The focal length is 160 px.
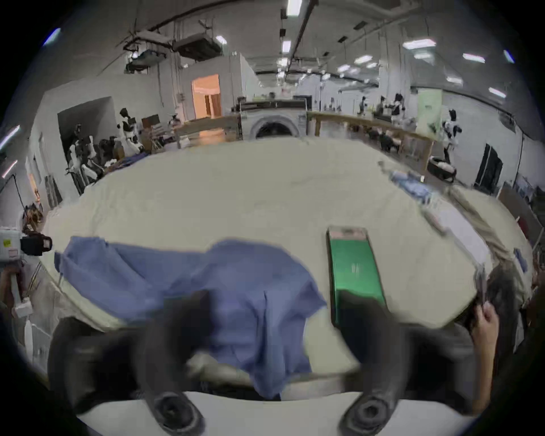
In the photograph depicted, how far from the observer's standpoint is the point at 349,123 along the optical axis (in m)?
1.203

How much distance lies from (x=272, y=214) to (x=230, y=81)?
21.127 feet

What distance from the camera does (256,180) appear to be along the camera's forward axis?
47.8cm

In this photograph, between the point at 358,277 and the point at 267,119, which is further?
the point at 267,119

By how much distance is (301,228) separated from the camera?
0.309 m

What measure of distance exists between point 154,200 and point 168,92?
6.263 meters

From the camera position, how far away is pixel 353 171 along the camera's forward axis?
0.547 metres

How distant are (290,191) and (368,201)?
0.706 feet

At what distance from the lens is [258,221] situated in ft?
1.072

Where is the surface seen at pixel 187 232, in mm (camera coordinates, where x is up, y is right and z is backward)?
(-29, -175, -303)

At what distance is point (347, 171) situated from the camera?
543mm

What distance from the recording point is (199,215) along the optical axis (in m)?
0.350

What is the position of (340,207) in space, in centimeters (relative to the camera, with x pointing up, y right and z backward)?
(2.7, 16.3, -36.6)

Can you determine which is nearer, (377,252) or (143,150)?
(377,252)

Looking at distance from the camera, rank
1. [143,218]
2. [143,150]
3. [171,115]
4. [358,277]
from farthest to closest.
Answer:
1. [171,115]
2. [143,150]
3. [143,218]
4. [358,277]

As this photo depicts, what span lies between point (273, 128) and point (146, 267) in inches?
56.72

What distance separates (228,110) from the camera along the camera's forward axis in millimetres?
4975

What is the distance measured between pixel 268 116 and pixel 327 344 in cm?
149.8

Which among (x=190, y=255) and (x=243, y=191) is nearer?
(x=190, y=255)

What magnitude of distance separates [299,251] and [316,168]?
0.387 meters

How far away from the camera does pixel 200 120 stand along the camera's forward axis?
1.336m

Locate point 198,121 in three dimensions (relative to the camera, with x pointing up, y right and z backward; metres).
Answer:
(0.973, -0.739, -1.324)

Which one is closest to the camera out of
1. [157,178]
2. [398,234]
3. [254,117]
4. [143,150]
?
[398,234]
